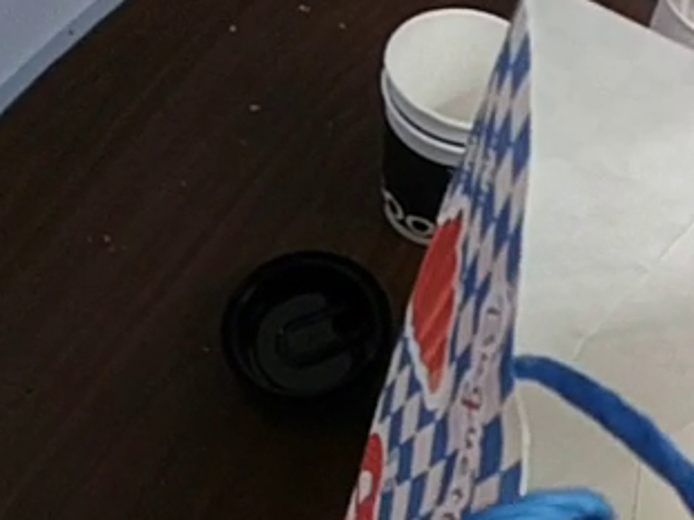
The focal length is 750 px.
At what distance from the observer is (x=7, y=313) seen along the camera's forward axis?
1.392 feet

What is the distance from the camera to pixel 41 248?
449mm

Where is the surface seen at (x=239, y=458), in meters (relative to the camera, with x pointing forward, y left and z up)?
(0.385, 0.058, -0.103)

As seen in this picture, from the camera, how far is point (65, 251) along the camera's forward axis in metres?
0.448

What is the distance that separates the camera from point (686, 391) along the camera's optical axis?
287mm

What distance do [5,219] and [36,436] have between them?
15.1 cm

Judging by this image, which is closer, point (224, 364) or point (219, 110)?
point (224, 364)

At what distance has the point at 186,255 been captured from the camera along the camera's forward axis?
44.9cm

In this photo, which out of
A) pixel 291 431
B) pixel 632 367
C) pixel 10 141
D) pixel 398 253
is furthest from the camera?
pixel 10 141

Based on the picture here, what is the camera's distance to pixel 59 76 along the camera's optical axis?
1.727ft

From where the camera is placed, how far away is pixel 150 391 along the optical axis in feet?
1.321

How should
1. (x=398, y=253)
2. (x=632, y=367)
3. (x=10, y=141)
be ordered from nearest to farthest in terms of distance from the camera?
(x=632, y=367), (x=398, y=253), (x=10, y=141)

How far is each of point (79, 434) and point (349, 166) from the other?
9.31 inches

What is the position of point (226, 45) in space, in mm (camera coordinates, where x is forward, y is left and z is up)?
(547, 92, 161)

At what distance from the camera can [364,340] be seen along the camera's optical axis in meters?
0.395

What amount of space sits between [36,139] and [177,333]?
19.0 cm

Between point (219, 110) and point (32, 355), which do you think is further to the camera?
point (219, 110)

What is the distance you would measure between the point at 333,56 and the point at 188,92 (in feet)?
0.356

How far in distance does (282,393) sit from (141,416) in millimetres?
84

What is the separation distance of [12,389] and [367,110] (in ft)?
0.963

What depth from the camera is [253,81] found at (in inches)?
20.81

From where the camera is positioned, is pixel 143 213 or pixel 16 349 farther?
pixel 143 213

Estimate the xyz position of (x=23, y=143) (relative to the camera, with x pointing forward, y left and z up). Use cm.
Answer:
(49.2, 22.6, 8.6)
